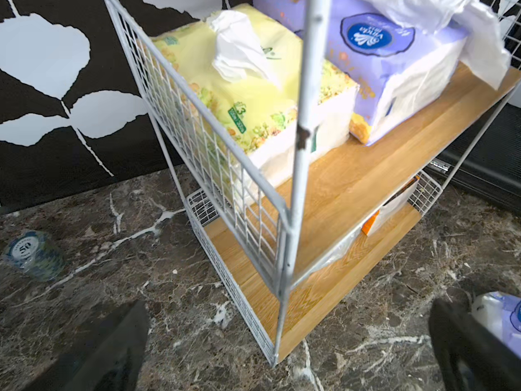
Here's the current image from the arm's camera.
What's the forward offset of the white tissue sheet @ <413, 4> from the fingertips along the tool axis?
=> 120 mm
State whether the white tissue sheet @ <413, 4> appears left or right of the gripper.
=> Right
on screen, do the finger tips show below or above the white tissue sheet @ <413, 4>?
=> Below
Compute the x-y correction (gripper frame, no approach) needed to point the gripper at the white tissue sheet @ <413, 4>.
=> Right by 70 mm, up by 87 mm
